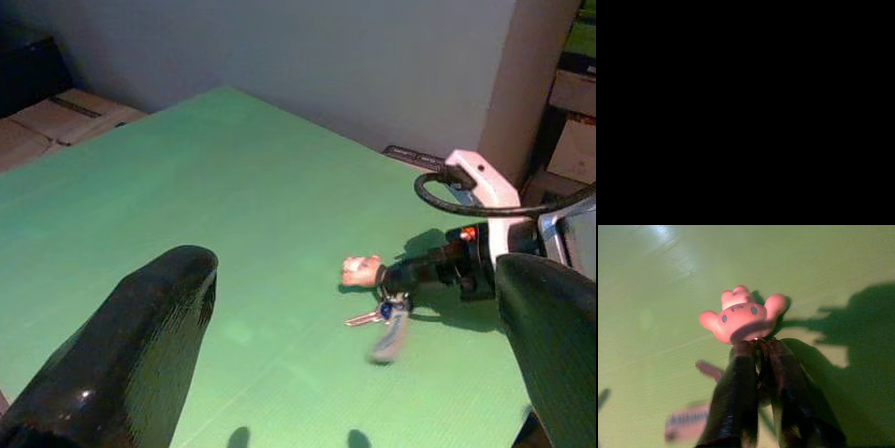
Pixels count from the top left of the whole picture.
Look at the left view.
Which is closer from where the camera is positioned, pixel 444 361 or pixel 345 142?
pixel 444 361

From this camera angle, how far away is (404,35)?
48.8 cm

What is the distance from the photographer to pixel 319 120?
63.6cm

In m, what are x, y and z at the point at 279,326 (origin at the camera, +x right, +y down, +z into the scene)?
(-0.016, 0.087, 0.372)

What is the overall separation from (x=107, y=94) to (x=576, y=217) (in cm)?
90.6

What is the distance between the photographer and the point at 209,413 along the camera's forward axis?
0.318 metres

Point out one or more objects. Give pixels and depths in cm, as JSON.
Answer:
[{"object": "pink-charmed metal keys", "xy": [384, 309], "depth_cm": 37.5}]

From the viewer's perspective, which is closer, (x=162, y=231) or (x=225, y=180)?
(x=162, y=231)

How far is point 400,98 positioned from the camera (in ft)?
1.770

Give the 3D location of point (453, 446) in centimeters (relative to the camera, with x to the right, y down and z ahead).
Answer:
(10.8, 15.4, 29.4)

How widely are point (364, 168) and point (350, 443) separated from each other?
32.6 centimetres

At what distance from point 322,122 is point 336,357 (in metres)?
0.383

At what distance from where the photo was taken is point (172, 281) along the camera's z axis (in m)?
0.079

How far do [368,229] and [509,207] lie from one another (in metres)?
0.178

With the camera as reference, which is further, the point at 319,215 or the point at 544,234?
the point at 319,215

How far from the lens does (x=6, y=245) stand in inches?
17.97

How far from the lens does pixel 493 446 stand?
0.961 feet

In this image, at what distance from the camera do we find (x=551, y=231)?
0.878 feet
